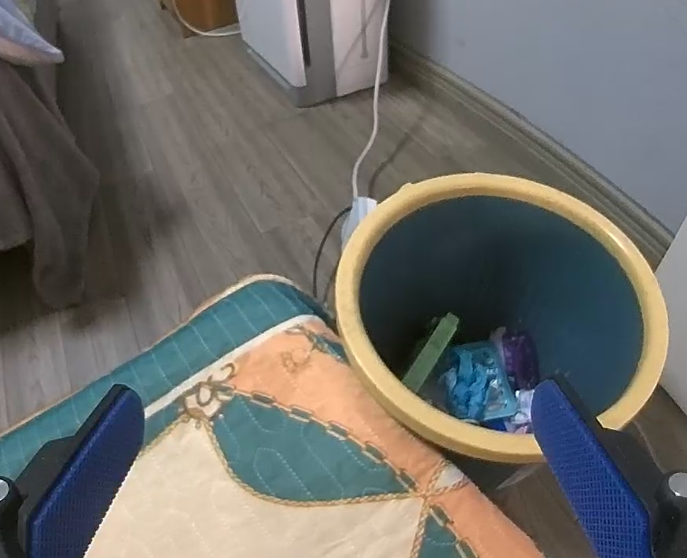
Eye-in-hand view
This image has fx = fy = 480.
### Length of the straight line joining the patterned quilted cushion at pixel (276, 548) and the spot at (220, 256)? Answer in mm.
535 mm.

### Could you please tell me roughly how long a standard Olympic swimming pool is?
A standard Olympic swimming pool is 50 metres long.

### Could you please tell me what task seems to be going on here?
Possibly throwing away or collecting rubbish

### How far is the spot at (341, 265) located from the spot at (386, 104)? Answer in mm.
738 mm.

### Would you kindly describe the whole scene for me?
The view looks down at a room with a grey wood-look floor, where an open round bin with a yellow rim holds a few colourful items. A quilted patterned fabric item in teal, orange and cream lies in front, between two blue gripper pads. Behind them are a white and grey appliance, a white cable, a pale wall and some draped grey fabric on the left.

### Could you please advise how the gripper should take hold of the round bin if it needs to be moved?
Grip it firmly by its rim and keep it upright so that nothing inside spills out.

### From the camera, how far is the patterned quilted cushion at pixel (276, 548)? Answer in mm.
261 mm.

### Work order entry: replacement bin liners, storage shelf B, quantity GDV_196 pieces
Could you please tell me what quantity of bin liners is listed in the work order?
GDV_196 pieces

